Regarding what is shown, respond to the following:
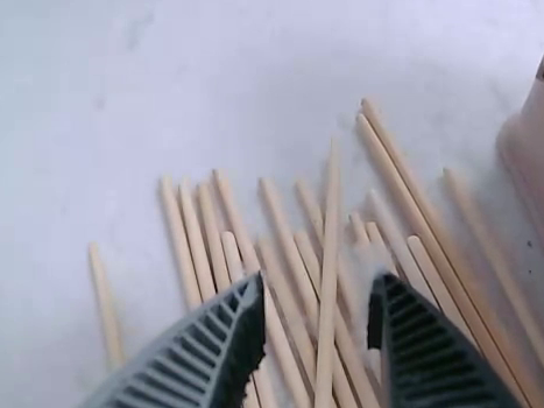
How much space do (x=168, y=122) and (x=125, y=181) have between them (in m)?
0.033

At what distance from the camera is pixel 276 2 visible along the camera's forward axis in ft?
0.864

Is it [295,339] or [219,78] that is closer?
[295,339]

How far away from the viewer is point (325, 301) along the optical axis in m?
0.200

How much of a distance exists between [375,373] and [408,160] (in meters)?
0.086

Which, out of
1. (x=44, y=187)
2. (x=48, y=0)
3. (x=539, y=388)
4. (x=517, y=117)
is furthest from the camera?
(x=48, y=0)

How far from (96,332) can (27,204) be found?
0.070 meters

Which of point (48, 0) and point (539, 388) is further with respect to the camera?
point (48, 0)

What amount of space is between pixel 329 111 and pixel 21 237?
0.477 feet

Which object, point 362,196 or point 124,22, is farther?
point 124,22

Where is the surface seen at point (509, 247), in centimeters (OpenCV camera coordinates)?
(9.1, 1.7, 19.8)

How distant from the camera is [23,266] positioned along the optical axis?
22.9 cm

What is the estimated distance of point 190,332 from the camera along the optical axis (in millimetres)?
105

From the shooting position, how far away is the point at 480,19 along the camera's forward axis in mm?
239

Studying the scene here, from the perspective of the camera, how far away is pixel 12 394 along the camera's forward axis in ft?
0.687

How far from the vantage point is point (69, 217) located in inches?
9.25

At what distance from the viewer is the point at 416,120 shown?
0.737 ft

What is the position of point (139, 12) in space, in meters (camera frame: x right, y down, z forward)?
(-0.069, -0.100, 0.276)

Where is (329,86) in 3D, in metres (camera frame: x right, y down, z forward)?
(0.026, -0.054, 0.239)

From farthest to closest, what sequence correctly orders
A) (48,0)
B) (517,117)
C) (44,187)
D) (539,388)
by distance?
1. (48,0)
2. (44,187)
3. (517,117)
4. (539,388)

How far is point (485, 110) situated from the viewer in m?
0.221

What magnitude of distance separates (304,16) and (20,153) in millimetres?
150

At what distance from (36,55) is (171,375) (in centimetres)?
23.5
